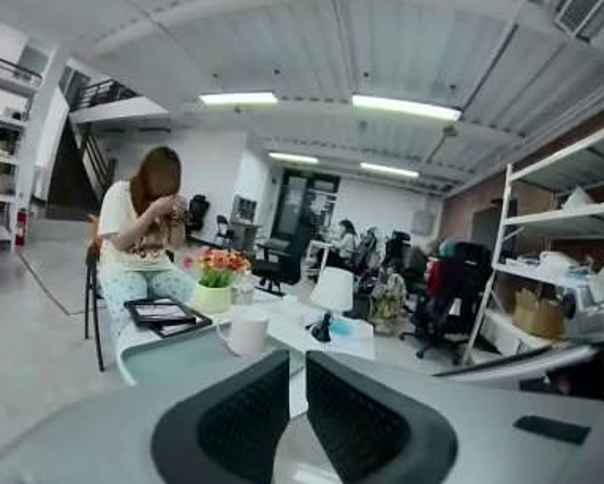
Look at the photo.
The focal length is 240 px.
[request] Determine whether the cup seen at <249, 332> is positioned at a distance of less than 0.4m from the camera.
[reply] no
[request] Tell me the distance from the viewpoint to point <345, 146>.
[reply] Around 4.96m.
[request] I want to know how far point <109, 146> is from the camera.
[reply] The camera is 5.29m from point <109, 146>.
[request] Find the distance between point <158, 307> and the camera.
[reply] About 0.56m from the camera.
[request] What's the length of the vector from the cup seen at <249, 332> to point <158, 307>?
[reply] roughly 0.28m
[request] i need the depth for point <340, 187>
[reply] 5.33m.
